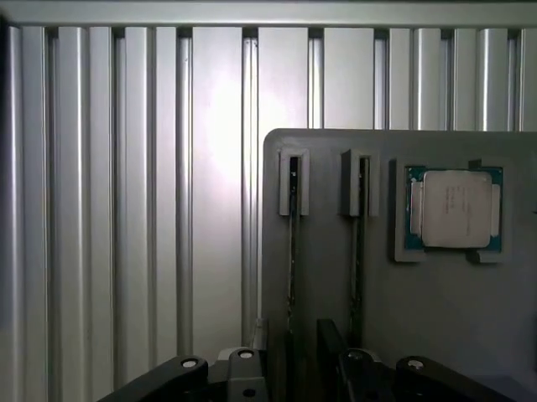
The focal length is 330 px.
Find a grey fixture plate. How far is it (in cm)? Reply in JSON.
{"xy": [436, 311], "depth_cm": 19.3}
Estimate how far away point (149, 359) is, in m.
0.202
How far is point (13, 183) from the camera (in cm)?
19.8
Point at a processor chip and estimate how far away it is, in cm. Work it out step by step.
Position in the image: (453, 210)
Edges: (455, 247), (457, 170)
Apparent span = sqrt((457 - 455)**2 + (247 - 170)**2) = 77 px
Actual span ~ 4.2 cm
Depth = focal length * actual span / apparent span = 330 * 4.2 / 77 = 18.0 cm
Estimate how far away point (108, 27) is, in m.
0.197
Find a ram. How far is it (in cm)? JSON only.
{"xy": [293, 252], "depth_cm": 19.1}
